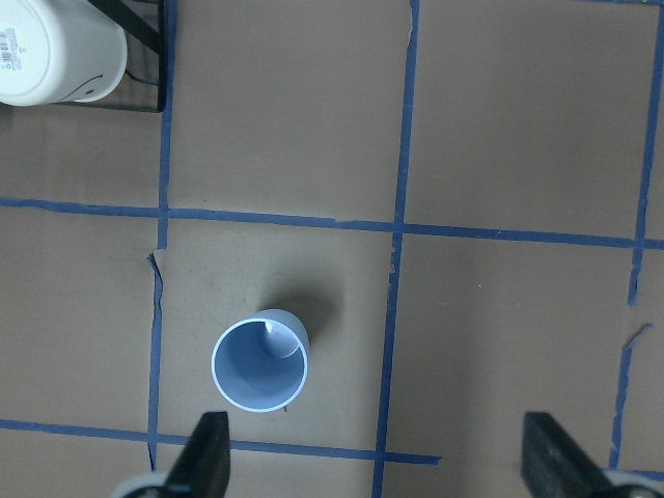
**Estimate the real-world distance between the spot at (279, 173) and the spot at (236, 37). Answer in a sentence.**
It's about 14.1 cm.

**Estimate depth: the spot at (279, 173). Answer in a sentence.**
Its depth is about 48.6 cm.

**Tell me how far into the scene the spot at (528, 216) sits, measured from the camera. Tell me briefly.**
48.2 cm, roughly.

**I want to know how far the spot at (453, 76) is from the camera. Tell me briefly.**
47.5 cm.

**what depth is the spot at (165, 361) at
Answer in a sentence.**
Its depth is about 50.2 cm.

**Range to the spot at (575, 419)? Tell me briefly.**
Somewhere near 49.3 cm.

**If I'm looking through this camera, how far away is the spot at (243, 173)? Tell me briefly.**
Close to 48.7 cm.

